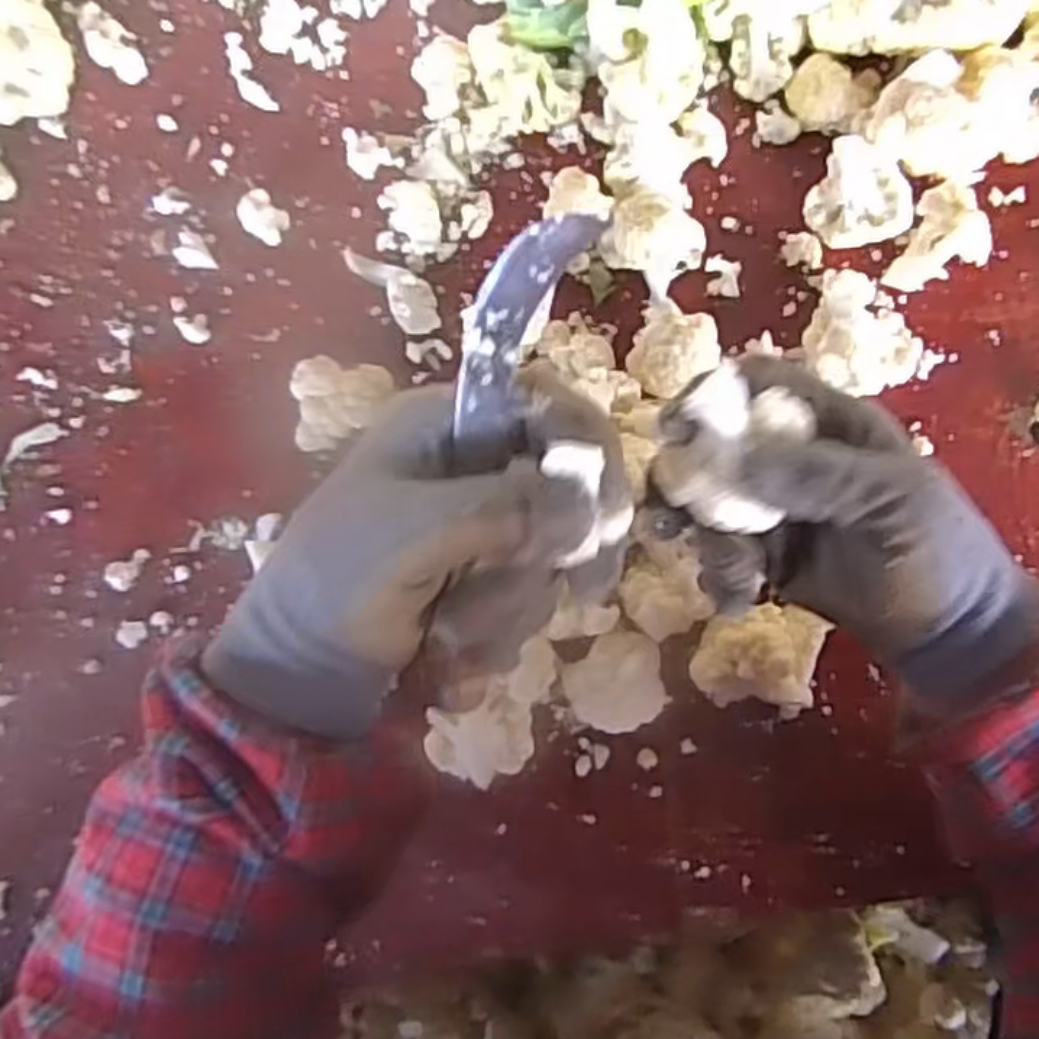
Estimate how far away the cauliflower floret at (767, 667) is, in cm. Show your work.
Edges: (690, 659), (819, 659)
Real size ≈ 6.5 cm
Size in pixels = 819 - 690 = 129 px
Focal length ≈ 960 px
Depth = focal length × real size / size in pixels = 960 × 6.5 / 129 = 48.4 cm
